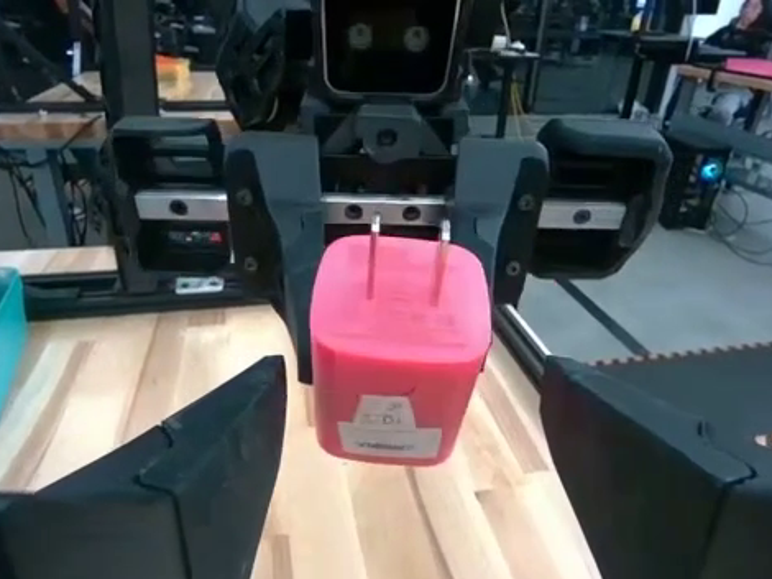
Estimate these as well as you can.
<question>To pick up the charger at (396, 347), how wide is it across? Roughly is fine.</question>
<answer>That'd be about 3 centimeters.</answer>
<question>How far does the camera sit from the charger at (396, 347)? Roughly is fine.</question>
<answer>Around 9 centimeters.</answer>
